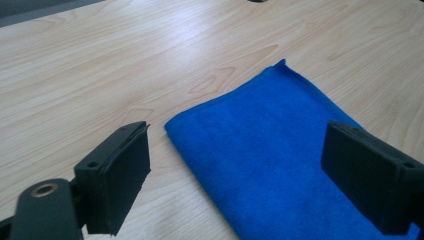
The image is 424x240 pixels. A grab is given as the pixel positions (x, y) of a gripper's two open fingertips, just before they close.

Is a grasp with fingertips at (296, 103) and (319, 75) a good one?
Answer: Yes

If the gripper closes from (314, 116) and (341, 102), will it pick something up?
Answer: No

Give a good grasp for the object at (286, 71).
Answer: [[297, 92], [312, 79]]

